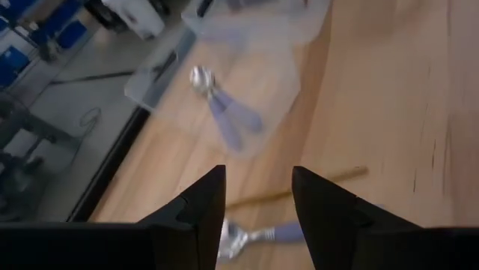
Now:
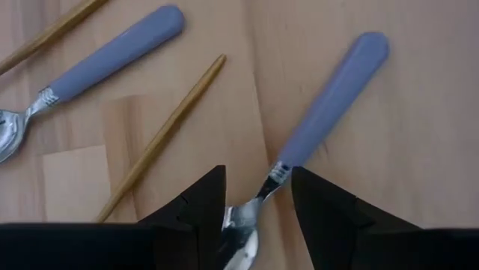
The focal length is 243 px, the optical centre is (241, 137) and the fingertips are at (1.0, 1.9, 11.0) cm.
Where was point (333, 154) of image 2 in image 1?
out of view
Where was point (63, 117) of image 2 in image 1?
[269, 249]
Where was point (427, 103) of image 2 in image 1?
out of view
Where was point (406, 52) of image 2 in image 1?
out of view
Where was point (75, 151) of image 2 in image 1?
out of view
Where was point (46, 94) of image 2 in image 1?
[269, 231]
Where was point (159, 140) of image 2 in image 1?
out of view
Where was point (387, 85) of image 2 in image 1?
out of view
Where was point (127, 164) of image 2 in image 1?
out of view
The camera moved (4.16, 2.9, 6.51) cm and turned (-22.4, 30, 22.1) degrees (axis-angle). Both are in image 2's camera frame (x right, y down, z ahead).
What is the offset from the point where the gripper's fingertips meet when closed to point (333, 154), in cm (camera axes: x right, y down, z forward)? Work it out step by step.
Same point in image 1: out of view, so can't triangulate
Depth by eye ≈ 13.2 cm
Right of the camera = (x − centre x) × depth ÷ focal length = (333 − 241) × 13.2 ÷ 243 = 5.0 cm
Down from the camera = (y − centre y) × depth ÷ focal length = (154 − 137) × 13.2 ÷ 243 = 0.9 cm
From the fingertips = (right, down, depth) − fingertips = (5.0, 0.9, 13.2) − (1.0, 1.9, 11.0) = (4.0, -1.0, 2.2) cm
Between the fingers? no
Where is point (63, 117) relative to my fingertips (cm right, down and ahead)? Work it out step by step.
Same point in image 1: (269, 249)
Lens distortion: small
With the camera's turn undone = (269, 249) rotated by (22.4, -30, -22.1) degrees = (163, 157)
Shift in x = 163 − 63 = 100 px
Pixels from centre = 163 − 241 = -78 px
Depth = (focal length × move right − pixels from centre × move ahead) ÷ shift = (243 × 4.16 − (-78) × 6.51) ÷ 100 = (1010.88 − (-507.78)) ÷ 100 = 1518.66 ÷ 100 = 15.2 cm
Right of the camera ≈ -11.3 cm
Down from the camera ≈ -1.3 cm
From the fingertips = (right, down, depth) − fingertips = (-11.3, -1.3, 15.2) − (1.0, 1.9, 11.0) = (-12.3, -3.2, 4.2) cm
Between the fingers? no
